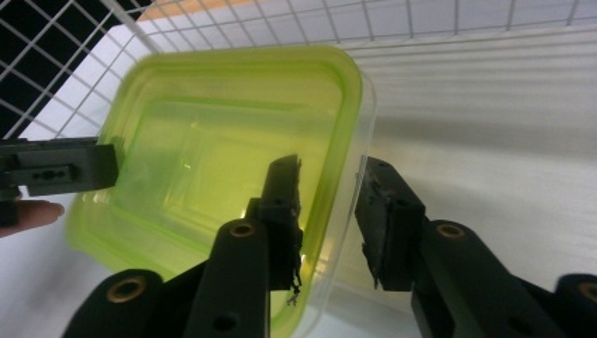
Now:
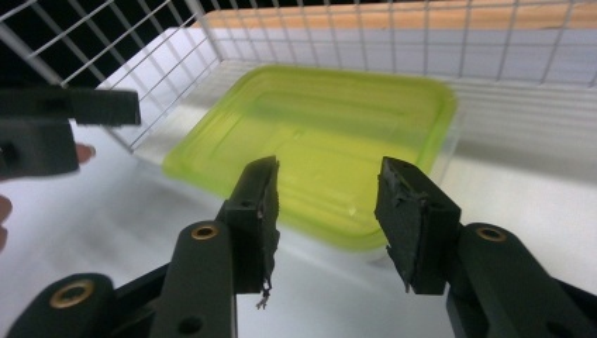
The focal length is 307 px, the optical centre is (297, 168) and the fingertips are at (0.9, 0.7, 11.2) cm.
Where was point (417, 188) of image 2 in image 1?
[279, 283]
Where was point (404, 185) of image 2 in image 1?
[262, 244]
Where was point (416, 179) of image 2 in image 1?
[282, 243]
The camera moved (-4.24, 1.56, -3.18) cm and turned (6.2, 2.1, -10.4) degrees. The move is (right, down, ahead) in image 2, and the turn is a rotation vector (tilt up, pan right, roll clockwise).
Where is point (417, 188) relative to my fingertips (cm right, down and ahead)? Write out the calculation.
In image 1: (279, 283)
Lens distortion: small
With the camera's turn undone = (279, 283) rotated by (-6.2, -2.1, 10.4) degrees = (242, 316)
Shift in x = 242 - 417 = -175 px
Pixels from centre = 242 - 297 = -55 px
Depth = (focal length * move right - pixels from centre * move ahead) / shift = (307 * (-4.24) - (-55) * (-3.18)) / (-175) = (-1301.68 - 174.9) / (-175) = -1476.58 / (-175) = 8.4 cm
Right of the camera = (x - centre x) * depth / focal length = (417 - 297) * 8.4 / 307 = 3.3 cm
Down from the camera = (y - centre y) * depth / focal length = (188 - 168) * 8.4 / 307 = 0.5 cm
From the fingertips = (right, down, depth) - fingertips = (3.3, 0.5, 8.4) - (0.9, 0.7, 11.2) = (2.4, -0.2, -2.8) cm
Between the fingers? maybe
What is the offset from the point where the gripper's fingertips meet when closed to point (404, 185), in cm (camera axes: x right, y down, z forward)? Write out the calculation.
In image 1: (262, 244)
Lens distortion: small
With the camera's turn undone = (262, 244) rotated by (-6.2, -2.1, 10.4) degrees = (233, 272)
Shift in x = 233 - 404 = -171 px
Pixels from centre = 233 - 297 = -64 px
Depth = (focal length * move right - pixels from centre * move ahead) / shift = (307 * (-4.24) - (-64) * (-3.18)) / (-171) = (-1301.68 - 203.52) / (-171) = -1505.2 / (-171) = 8.8 cm
Right of the camera = (x - centre x) * depth / focal length = (404 - 297) * 8.8 / 307 = 3.1 cm
Down from the camera = (y - centre y) * depth / focal length = (185 - 168) * 8.8 / 307 = 0.5 cm
From the fingertips = (right, down, depth) - fingertips = (3.1, 0.5, 8.8) - (0.9, 0.7, 11.2) = (2.2, -0.2, -2.4) cm
Between the fingers? maybe
